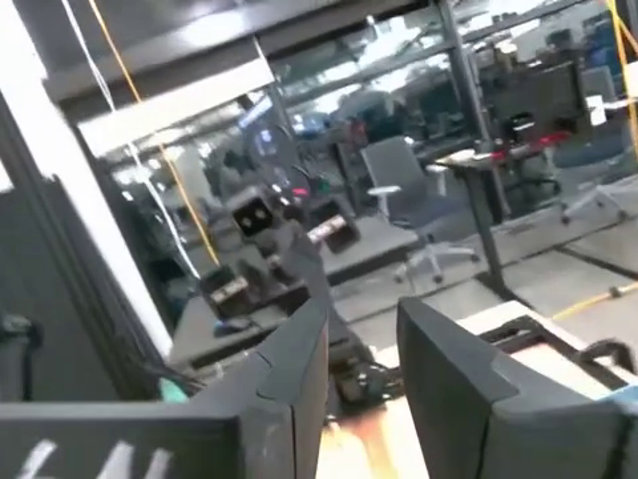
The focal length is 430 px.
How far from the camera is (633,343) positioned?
201.6cm

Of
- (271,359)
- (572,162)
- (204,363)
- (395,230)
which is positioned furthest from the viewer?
(572,162)

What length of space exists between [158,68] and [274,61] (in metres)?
1.017

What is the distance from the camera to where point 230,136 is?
12.960 ft

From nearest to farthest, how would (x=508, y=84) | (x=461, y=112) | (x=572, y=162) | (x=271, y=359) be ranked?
(x=271, y=359) < (x=508, y=84) < (x=572, y=162) < (x=461, y=112)

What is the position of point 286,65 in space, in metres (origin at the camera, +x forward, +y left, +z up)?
(3.974, 0.297, 1.595)

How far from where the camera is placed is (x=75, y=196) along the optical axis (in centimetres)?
356.2

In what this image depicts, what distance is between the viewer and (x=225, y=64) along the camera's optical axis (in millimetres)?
3811

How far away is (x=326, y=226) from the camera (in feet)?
1.639

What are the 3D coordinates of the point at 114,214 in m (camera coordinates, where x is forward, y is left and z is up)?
(3.994, 1.878, 0.226)

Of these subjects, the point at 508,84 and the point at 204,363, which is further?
the point at 508,84

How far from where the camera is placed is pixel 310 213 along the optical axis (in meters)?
0.502

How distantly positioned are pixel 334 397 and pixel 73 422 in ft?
2.683

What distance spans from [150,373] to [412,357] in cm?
75.6

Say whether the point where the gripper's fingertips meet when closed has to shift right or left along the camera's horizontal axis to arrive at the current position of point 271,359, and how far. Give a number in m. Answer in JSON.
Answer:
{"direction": "left", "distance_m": 0.020}

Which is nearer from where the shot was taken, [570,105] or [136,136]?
[570,105]

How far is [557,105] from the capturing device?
7.300 ft

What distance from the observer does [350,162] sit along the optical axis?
3931mm

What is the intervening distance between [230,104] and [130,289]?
184.6 cm

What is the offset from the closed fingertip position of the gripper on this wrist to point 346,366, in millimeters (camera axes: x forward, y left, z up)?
(680, -38, -214)

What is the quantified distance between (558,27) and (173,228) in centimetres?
398.9

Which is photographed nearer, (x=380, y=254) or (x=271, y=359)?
(x=271, y=359)

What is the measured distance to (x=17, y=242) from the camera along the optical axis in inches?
107.15

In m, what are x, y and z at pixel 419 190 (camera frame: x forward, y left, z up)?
(3.722, -0.870, 0.419)

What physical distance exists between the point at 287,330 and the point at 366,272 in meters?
1.178

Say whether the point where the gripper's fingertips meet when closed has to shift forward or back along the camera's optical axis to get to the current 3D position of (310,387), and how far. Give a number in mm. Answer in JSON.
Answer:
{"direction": "back", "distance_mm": 40}

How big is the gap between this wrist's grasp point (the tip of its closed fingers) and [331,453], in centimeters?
70.0
